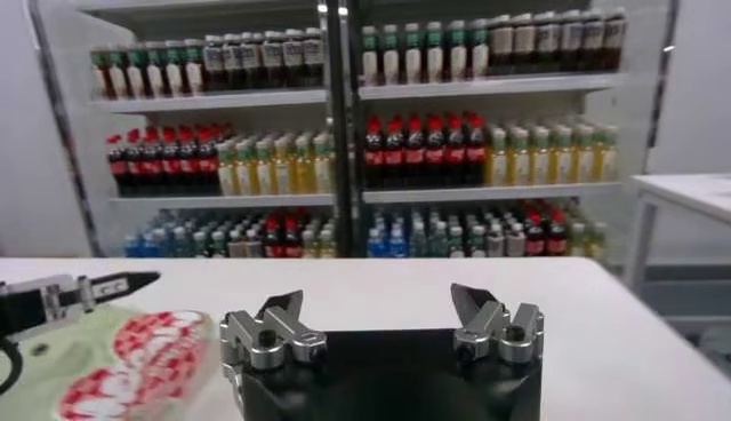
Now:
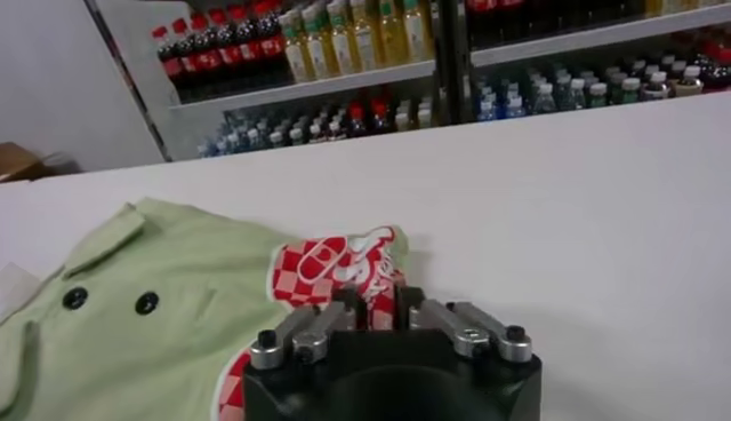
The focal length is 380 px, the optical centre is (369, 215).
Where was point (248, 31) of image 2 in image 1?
[190, 150]
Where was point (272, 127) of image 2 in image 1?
[198, 227]
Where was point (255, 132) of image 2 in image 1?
[182, 229]
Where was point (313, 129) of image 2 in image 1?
[233, 234]
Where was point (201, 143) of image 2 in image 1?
[130, 232]
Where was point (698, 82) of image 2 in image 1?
[522, 235]
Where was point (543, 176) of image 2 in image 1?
[315, 297]
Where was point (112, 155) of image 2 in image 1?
[36, 229]
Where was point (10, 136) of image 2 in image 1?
out of view
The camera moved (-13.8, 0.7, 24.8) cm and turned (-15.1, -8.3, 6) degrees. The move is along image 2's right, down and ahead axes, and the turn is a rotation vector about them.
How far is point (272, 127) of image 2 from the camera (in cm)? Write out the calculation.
Match in image 1: (198, 227)
Lens distortion: small
With the camera's turn undone = (198, 227) rotated by (15.1, 8.3, -6) degrees = (255, 142)
Parallax in x = 255 - 272 = -17 px
Pixels from centre = 255 - 369 = -114 px
Depth = (focal length * move right - pixels from centre * move ahead) / parallax = (380 * (-13.8) - (-114) * 24.8) / (-17) = (-5244 - (-2827.2)) / (-17) = -2416.8 / (-17) = 142.2 cm
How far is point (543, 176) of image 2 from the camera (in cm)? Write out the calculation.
Match in image 1: (315, 297)
Lens distortion: small
With the camera's turn undone = (315, 297) rotated by (15.1, 8.3, -6) degrees = (375, 198)
Parallax in x = 375 - 543 = -168 px
Pixels from centre = 375 - 369 = 6 px
Depth = (focal length * move right - pixels from centre * move ahead) / parallax = (380 * (-13.8) - 6 * 24.8) / (-168) = (-5244 - 148.8) / (-168) = -5392.8 / (-168) = 32.1 cm
